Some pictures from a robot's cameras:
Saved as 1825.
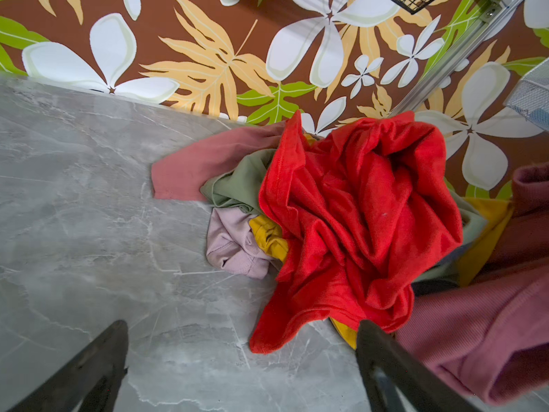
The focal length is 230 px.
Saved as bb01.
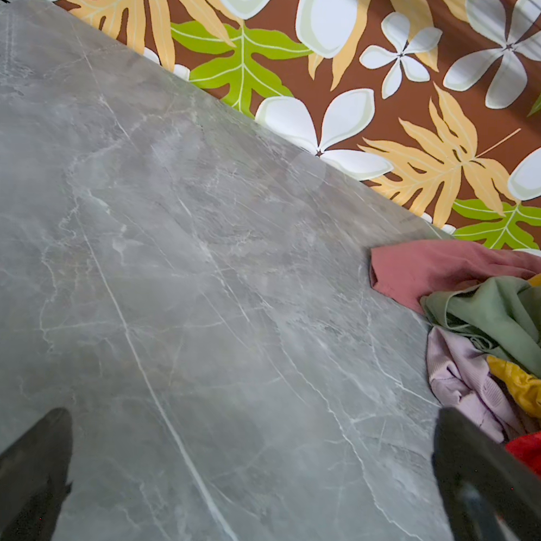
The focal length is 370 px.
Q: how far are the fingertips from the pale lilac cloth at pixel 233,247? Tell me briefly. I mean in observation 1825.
My estimate: 20.0 cm.

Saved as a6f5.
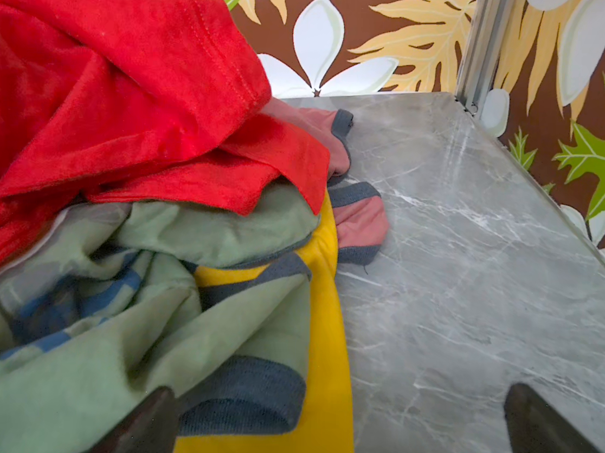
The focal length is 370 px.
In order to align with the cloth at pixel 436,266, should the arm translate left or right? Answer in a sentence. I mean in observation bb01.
Pretty sure it's right.

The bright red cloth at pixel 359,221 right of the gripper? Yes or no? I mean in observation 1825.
yes

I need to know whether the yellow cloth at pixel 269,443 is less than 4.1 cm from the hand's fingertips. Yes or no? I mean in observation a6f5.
no

